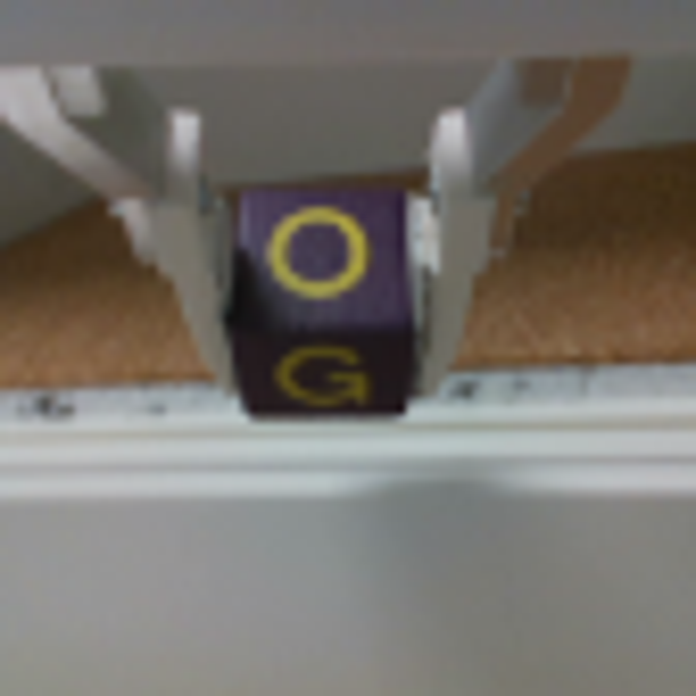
Which sits in front relative to the camera, pixel column 327, row 95 or pixel column 335, row 633?
pixel column 335, row 633

So how far is pixel column 675, row 285 from pixel column 327, row 95, in inches?
10.1 inches

Tell me the distance between the camera and pixel column 136, row 600. Use inches.
9.5 inches

How far from the camera would you say pixel column 617, row 377 is, in inches?
9.2 inches

How much farther into the scene does pixel column 600, row 244 lie than pixel column 675, row 285, in inches?
2.0 inches

